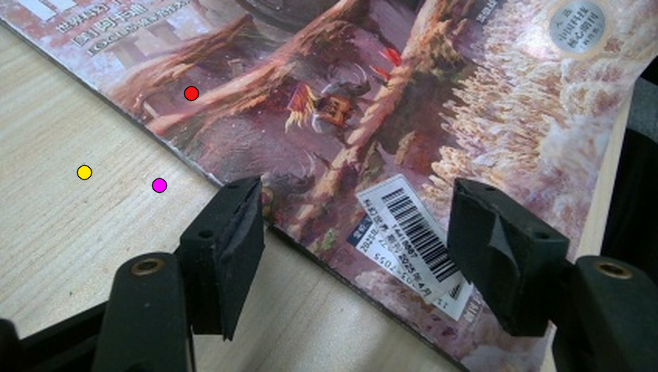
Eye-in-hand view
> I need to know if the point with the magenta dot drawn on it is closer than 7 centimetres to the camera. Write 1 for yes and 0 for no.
0
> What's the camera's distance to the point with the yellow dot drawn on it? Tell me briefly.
11.1 centimetres.
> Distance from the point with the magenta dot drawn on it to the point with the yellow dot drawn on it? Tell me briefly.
About 2.5 centimetres apart.
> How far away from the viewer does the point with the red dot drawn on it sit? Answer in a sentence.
The depth is 12.9 centimetres.
